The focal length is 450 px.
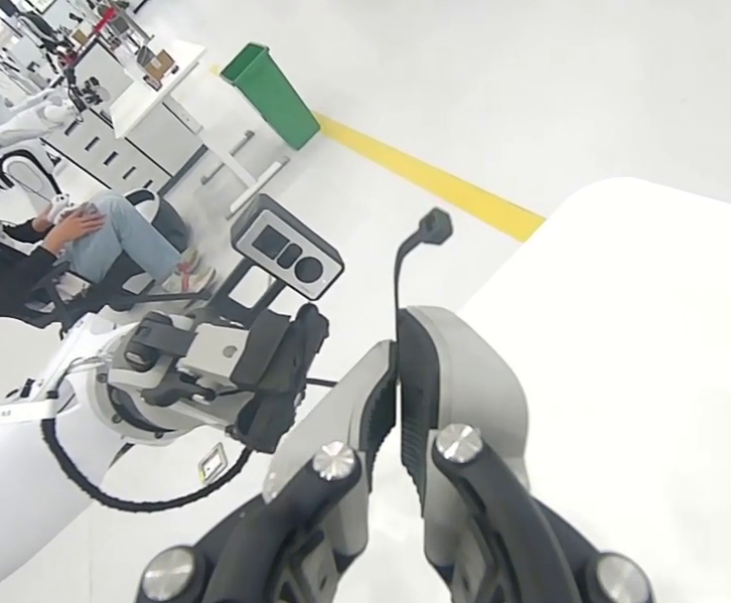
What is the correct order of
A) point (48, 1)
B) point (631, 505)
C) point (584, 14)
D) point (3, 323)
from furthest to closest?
point (48, 1), point (3, 323), point (584, 14), point (631, 505)

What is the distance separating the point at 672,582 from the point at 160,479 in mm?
1862

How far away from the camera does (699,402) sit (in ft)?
0.982

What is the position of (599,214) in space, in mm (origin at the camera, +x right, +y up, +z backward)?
(234, 84, -436)

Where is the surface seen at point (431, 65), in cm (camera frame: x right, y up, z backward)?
(33.3, 112.9, -225.3)

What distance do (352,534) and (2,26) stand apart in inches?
275.62

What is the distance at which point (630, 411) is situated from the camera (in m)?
0.320

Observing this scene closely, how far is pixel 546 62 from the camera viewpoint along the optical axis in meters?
1.760

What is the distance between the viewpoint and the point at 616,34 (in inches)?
63.54

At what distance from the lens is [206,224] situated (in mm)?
2767

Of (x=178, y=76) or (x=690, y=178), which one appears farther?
(x=178, y=76)

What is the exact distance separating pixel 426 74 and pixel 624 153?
4.042 ft

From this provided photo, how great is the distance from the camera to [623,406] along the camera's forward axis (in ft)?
1.068

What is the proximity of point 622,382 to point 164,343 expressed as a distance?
12.76 inches

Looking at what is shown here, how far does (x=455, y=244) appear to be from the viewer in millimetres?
1487

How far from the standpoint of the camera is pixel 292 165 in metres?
2.527

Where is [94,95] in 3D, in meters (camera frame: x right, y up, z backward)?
(-1.303, 0.983, -2.365)

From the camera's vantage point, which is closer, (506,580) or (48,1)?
(506,580)

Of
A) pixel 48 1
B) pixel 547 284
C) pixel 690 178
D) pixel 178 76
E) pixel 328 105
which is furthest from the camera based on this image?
pixel 48 1

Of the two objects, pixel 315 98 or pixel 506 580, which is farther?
pixel 315 98

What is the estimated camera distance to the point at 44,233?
6.894ft

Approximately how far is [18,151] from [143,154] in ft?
3.536

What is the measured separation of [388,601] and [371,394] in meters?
0.329
